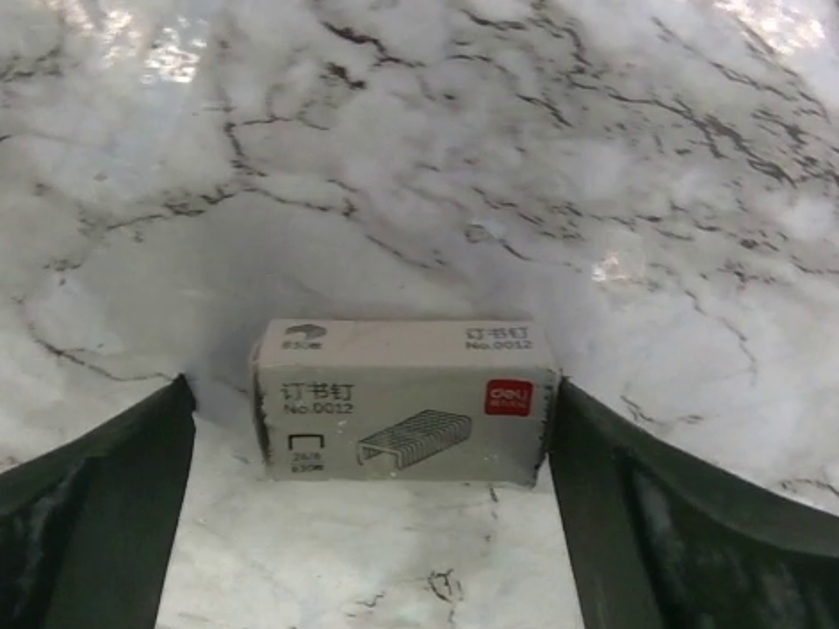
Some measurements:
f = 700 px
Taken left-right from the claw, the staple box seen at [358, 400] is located 0.1 cm left.
